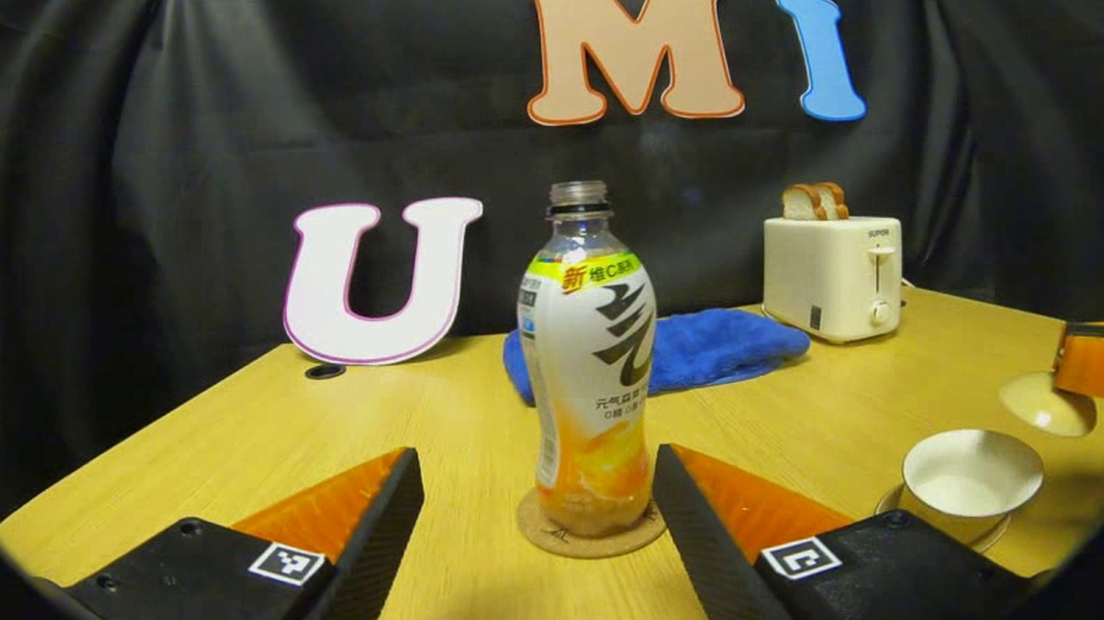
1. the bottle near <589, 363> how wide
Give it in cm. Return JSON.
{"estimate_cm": 5.4}
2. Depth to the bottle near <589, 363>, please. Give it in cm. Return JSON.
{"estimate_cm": 17.6}
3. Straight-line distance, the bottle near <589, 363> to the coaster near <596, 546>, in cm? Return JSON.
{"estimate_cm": 12.4}
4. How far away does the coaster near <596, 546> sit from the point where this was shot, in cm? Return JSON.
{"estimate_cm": 18.9}
